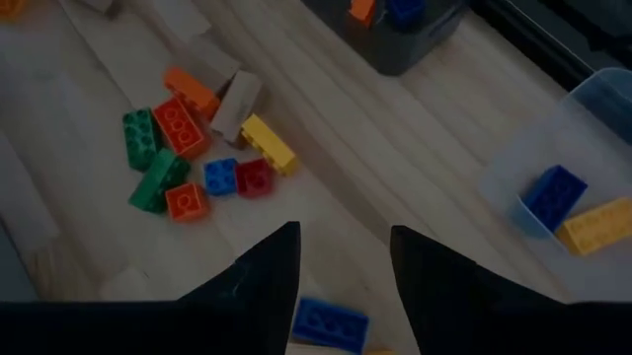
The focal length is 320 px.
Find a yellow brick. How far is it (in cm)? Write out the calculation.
Location: (258, 133)
Opposite edges: (246, 121), (293, 170)
Size in pixels = sqrt((293 - 246)^2 + (170 - 121)^2) = 68 px
True size: about 7.0 cm
Depth = focal length * true size / size in pixels = 320 * 7.0 / 68 = 32.9 cm
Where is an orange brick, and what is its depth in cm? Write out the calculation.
Location: (190, 142)
Opposite edges: (161, 106), (199, 154)
Size in pixels = sqrt((199 - 161)^2 + (154 - 106)^2) = 61 px
True size: about 7.0 cm
Depth = focal length * true size / size in pixels = 320 * 7.0 / 61 = 36.7 cm
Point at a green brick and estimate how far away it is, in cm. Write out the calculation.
Location: (165, 176)
Opposite edges: (144, 210), (178, 157)
Size in pixels = sqrt((178 - 144)^2 + (210 - 157)^2) = 63 px
True size: about 6.2 cm
Depth = focal length * true size / size in pixels = 320 * 6.2 / 63 = 31.5 cm
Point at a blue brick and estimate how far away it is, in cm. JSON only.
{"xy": [554, 195], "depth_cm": 29.7}
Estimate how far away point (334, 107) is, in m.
0.362
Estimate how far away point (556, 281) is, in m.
0.303
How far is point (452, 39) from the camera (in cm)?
37.4
